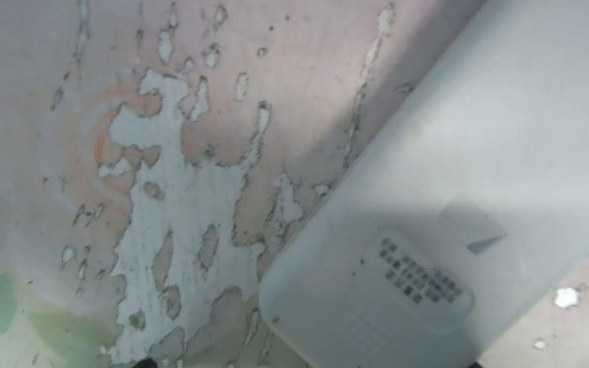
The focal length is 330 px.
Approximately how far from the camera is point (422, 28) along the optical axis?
8.4 centimetres

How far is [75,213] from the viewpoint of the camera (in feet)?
0.348

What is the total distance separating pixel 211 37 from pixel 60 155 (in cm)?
5.9

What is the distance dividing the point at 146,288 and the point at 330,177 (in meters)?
0.068

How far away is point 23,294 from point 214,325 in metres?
0.068

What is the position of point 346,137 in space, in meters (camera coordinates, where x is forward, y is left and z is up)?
(0.092, -0.015, 0.012)

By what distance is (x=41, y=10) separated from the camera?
0.097 m

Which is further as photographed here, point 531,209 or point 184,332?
point 184,332

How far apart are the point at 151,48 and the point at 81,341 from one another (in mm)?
94

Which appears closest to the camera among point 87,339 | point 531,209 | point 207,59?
point 531,209

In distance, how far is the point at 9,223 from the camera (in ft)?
0.360

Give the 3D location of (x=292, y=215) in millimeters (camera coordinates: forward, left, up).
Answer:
(97, 1, -9)

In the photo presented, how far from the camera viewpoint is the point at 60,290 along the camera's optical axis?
11.1cm

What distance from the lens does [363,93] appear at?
0.089m

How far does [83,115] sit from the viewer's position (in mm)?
100

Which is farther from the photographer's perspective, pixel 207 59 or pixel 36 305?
pixel 36 305

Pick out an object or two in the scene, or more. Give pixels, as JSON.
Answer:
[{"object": "small white remote control", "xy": [479, 227]}]

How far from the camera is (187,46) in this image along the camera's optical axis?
93mm
